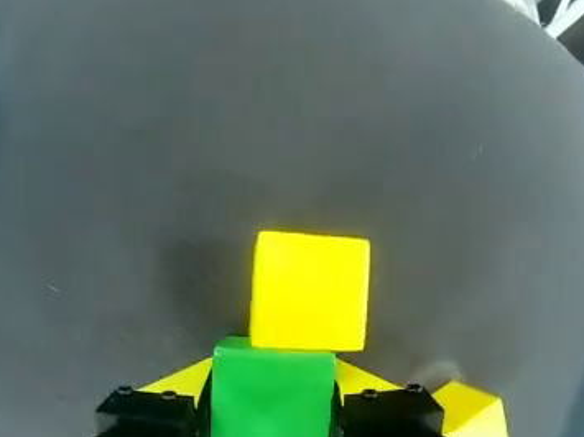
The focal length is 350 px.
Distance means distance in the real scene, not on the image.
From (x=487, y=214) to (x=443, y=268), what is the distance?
0.03 metres

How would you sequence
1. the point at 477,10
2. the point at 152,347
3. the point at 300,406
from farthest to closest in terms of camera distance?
the point at 477,10 > the point at 152,347 > the point at 300,406

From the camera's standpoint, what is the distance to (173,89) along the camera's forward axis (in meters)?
0.12

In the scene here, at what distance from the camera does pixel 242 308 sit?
10.7cm

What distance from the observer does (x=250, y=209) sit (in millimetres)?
113

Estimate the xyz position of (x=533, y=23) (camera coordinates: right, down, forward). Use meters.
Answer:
(0.153, -0.126, 0.154)

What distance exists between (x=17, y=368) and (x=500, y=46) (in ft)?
0.87

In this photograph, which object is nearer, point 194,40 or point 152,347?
point 152,347

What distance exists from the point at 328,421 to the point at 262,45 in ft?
0.43

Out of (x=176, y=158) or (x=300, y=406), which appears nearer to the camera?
(x=300, y=406)

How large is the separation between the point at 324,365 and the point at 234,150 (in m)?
0.07

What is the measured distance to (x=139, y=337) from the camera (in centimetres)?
10.2

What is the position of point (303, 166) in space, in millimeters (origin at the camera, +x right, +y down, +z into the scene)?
(4, -18, 118)

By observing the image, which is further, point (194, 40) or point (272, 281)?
point (194, 40)

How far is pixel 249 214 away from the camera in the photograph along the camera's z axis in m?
0.11

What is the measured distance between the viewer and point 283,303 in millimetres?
85

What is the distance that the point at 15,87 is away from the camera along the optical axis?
0.363 ft

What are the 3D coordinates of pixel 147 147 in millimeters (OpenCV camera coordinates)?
(-50, -26, 113)

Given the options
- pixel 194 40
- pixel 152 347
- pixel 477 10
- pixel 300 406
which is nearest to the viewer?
pixel 300 406

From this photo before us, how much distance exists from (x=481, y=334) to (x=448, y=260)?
3.3 cm

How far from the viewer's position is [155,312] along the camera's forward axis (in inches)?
4.10

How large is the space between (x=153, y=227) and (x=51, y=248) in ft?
0.14

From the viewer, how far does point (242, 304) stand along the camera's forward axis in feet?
0.35
